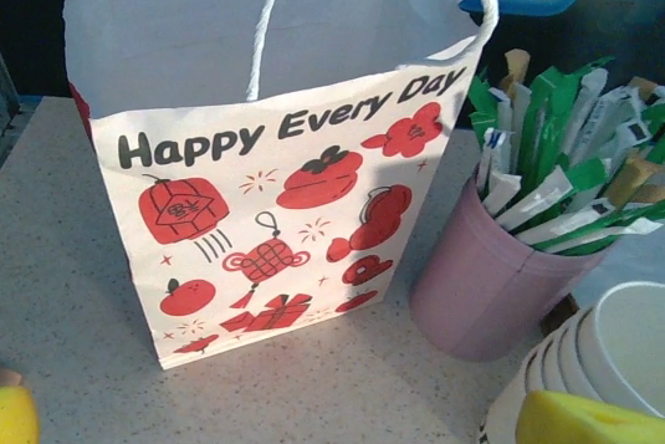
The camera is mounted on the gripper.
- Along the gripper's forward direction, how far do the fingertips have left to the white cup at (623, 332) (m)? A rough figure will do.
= 0.16
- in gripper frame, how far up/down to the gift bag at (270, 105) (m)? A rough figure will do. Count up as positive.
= 0.03
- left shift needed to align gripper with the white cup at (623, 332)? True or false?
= False.
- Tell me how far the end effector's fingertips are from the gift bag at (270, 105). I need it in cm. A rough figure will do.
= 15
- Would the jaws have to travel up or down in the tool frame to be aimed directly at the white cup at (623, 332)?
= down
